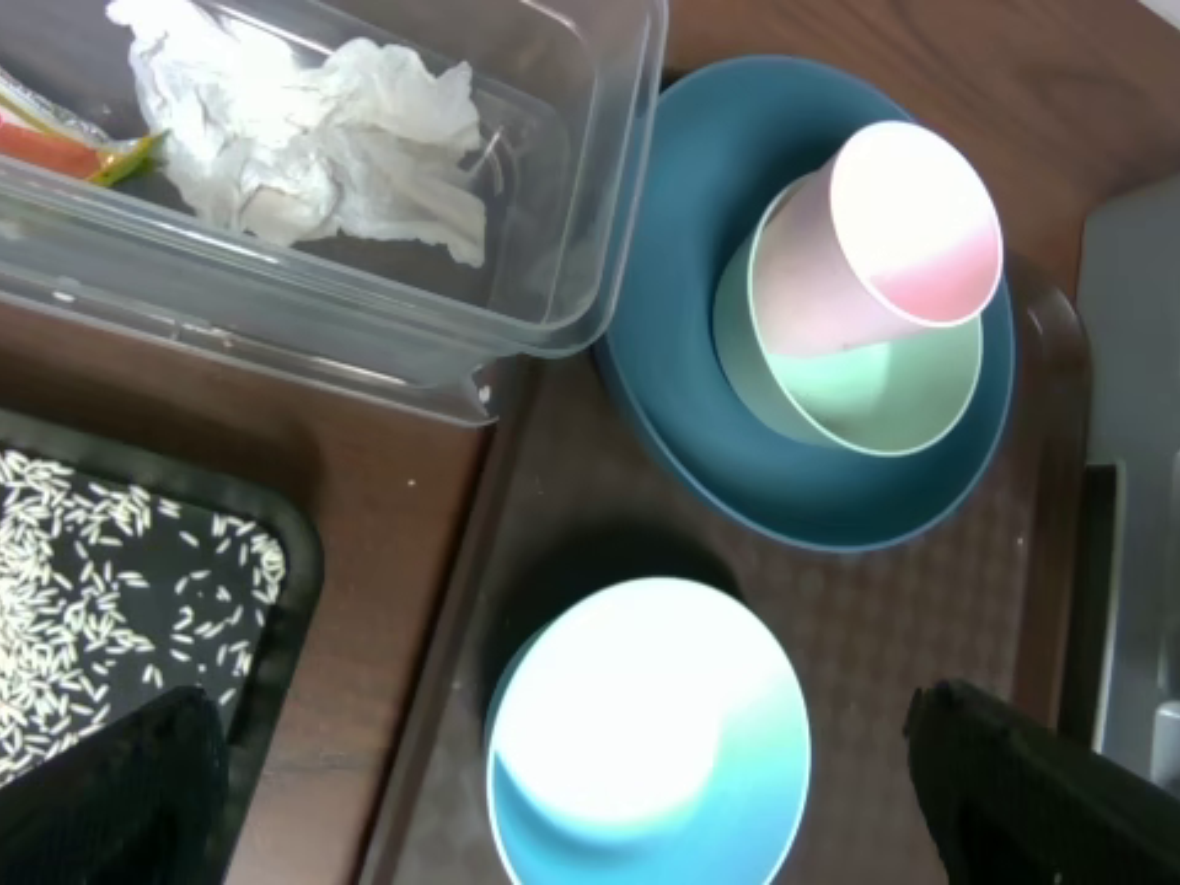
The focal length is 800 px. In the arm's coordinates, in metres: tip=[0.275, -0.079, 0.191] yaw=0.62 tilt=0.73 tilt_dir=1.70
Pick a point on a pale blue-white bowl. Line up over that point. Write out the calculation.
Pale blue-white bowl: at (650, 738)
Spot straight below the gripper: (331, 627)
Offset right in the image ≈ 0.122 m
Offset up in the image ≈ -0.043 m
Image right, in the arm's axes = (cos(yaw), sin(yaw)) = (cos(0.62), sin(0.62)) = (0.814, 0.581)
Image up, in the arm's axes = (-sin(yaw), cos(yaw)) = (-0.581, 0.814)
Move = offset right × image right + offset up × image up = 0.122 × (0.814, 0.581) + (-0.043) × (-0.581, 0.814) = (0.124, 0.036) m
Target = tip + move = (0.275, -0.079) + (0.124, 0.036) = (0.399, -0.043) m
Length of the move = √(0.124² + 0.036²) = 0.129 m
Already lined up (within 0.02 m)? 0.129 ≥ 0.02, so no
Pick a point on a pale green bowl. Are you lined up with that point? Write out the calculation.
Pale green bowl: at (876, 401)
Spot straight below the gripper: (331, 627)
Offset right in the image ≈ 0.221 m
Offset up in the image ≈ 0.096 m
Image right, in the arm's axes = (cos(yaw), sin(yaw)) = (cos(0.62), sin(0.62)) = (0.814, 0.581)
Image up, in the arm's axes = (-sin(yaw), cos(yaw)) = (-0.581, 0.814)
Move = offset right × image right + offset up × image up = 0.221 × (0.814, 0.581) + 0.096 × (-0.581, 0.814) = (0.124, 0.207) m
Target = tip + move = (0.275, -0.079) + (0.124, 0.207) = (0.399, 0.128) m
Length of the move = √(0.124² + 0.207²) = 0.241 m
Lined up (within 0.02 m)? 0.241 ≥ 0.02, so no
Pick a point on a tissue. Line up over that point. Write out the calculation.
Tissue: at (306, 151)
Spot straight below the gripper: (331, 627)
Offset right in the image ≈ -0.022 m
Offset up in the image ≈ 0.157 m
Image right, in the arm's axes = (cos(yaw), sin(yaw)) = (cos(0.62), sin(0.62)) = (0.814, 0.581)
Image up, in the arm's axes = (-sin(yaw), cos(yaw)) = (-0.581, 0.814)
Move = offset right × image right + offset up × image up = -0.022 × (0.814, 0.581) + 0.157 × (-0.581, 0.814) = (-0.109, 0.115) m
Target = tip + move = (0.275, -0.079) + (-0.109, 0.115) = (0.166, 0.036) m
Length of the move = √((-0.109)² + 0.115²) = 0.158 m
Already lined up (within 0.02 m)? 0.158 ≥ 0.02, so no
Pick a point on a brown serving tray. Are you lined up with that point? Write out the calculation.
Brown serving tray: at (918, 613)
Spot straight below the gripper: (331, 627)
Offset right in the image ≈ 0.265 m
Offset up in the image ≈ 0.003 m
Image right, in the arm's axes = (cos(yaw), sin(yaw)) = (cos(0.62), sin(0.62)) = (0.814, 0.581)
Image up, in the arm's axes = (-sin(yaw), cos(yaw)) = (-0.581, 0.814)
Move = offset right × image right + offset up × image up = 0.265 × (0.814, 0.581) + 0.003 × (-0.581, 0.814) = (0.214, 0.156) m
Target = tip + move = (0.275, -0.079) + (0.214, 0.156) = (0.489, 0.077) m
Length of the move = √(0.214² + 0.156²) = 0.265 m
Lined up (within 0.02 m)? 0.265 ≥ 0.02, so no
